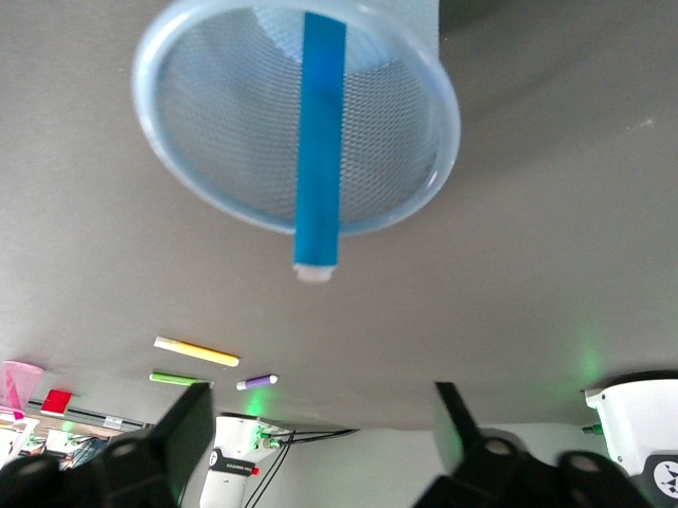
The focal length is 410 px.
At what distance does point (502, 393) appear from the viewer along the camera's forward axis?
0.670 meters

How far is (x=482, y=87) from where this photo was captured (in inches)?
8.11

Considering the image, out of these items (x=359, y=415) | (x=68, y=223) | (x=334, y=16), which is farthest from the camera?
(x=359, y=415)

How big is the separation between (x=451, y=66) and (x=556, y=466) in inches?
6.90

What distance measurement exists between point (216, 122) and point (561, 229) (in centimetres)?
25.2

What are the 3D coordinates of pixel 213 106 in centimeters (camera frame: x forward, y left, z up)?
(15.0, 4.7, 5.5)

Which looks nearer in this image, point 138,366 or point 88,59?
point 88,59

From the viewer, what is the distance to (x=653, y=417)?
1.599 ft

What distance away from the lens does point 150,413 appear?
1373 mm

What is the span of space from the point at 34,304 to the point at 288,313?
375 mm

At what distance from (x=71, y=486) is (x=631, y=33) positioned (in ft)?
0.844

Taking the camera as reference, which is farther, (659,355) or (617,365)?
(617,365)

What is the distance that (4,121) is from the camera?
0.264 m

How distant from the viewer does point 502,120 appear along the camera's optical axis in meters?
0.221

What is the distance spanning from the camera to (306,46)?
0.424 feet

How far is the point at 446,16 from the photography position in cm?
17.8

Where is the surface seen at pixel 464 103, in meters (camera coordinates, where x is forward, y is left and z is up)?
(0.215, -0.065, 0.080)

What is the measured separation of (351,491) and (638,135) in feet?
3.660

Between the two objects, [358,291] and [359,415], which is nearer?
[358,291]

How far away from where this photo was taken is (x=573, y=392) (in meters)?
0.624

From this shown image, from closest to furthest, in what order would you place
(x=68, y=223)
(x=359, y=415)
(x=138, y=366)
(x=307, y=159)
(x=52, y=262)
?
(x=307, y=159) < (x=68, y=223) < (x=52, y=262) < (x=138, y=366) < (x=359, y=415)

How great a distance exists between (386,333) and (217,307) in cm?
20.7

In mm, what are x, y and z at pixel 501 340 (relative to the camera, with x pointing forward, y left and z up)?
(481, -188, -100)
